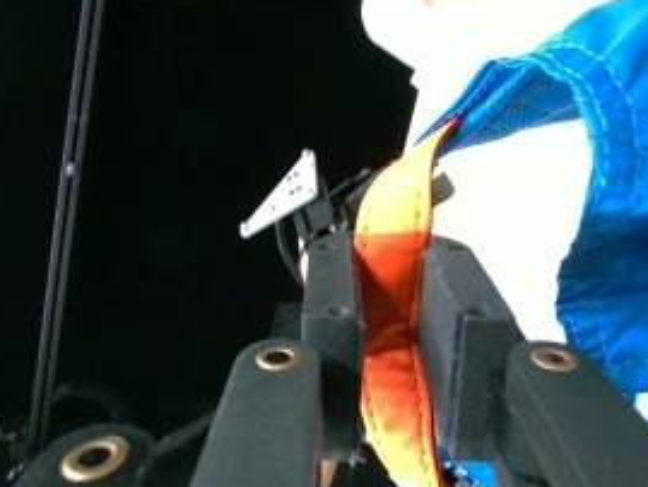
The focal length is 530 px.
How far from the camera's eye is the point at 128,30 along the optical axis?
109.8 centimetres

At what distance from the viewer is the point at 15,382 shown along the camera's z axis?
1209mm

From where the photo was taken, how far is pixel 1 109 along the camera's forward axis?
1049 mm

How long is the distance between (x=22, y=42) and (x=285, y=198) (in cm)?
88.1

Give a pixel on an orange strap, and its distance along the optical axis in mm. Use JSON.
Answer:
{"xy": [396, 304], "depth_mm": 117}

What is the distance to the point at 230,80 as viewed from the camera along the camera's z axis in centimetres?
120.3

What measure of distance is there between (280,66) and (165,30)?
0.868 ft

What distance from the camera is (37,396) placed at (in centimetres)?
120.5

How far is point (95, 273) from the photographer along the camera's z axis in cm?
120.7

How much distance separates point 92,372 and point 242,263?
0.438 m

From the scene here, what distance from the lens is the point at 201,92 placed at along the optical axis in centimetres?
118.7

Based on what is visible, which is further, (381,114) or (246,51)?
(381,114)

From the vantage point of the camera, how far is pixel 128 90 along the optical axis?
1.128 meters

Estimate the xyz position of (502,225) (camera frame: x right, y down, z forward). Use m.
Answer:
(0.161, -0.016, 0.466)

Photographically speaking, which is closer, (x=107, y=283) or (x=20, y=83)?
(x=20, y=83)

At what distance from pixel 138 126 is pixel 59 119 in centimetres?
15.4

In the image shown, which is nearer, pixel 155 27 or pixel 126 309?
pixel 155 27

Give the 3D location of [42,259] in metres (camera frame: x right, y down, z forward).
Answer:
(-0.610, 0.034, 1.153)
